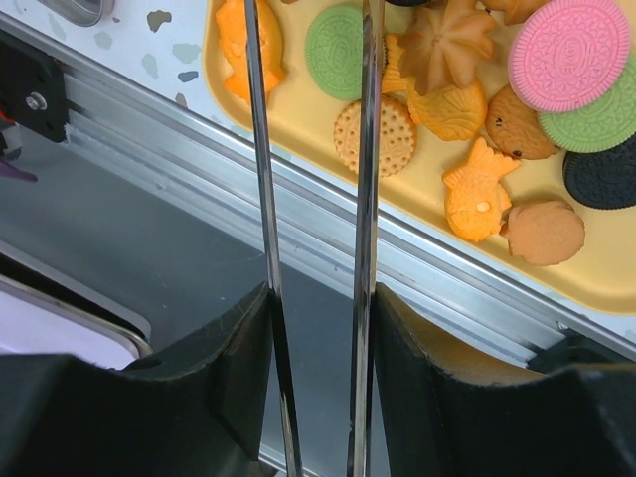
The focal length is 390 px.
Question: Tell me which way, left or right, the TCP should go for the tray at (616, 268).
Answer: right

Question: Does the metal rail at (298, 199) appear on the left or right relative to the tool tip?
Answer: left

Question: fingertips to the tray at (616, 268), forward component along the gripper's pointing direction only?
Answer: 5.5 cm

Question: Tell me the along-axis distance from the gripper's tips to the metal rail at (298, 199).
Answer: 12.3 cm

